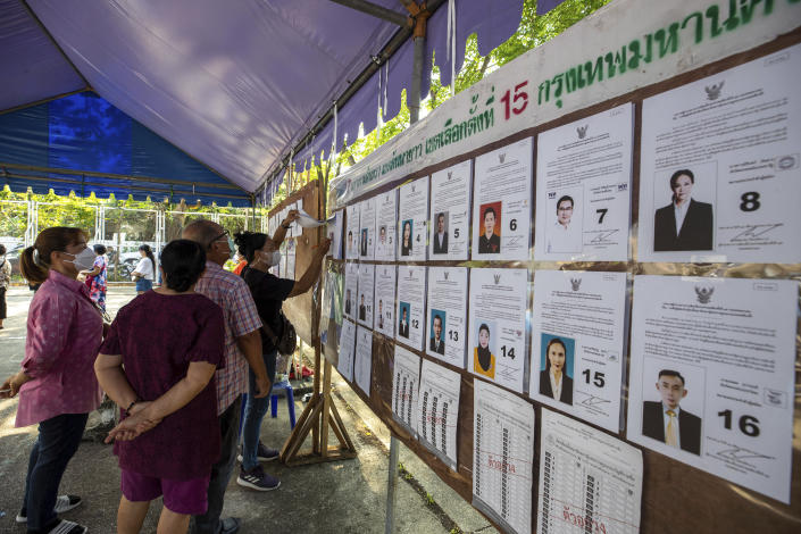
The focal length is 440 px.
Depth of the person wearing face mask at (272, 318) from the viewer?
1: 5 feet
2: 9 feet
2
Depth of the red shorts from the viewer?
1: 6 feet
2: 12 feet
1
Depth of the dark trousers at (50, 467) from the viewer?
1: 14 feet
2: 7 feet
2
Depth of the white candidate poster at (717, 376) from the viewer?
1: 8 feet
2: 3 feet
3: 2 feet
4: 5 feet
2
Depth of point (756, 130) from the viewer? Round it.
3 feet
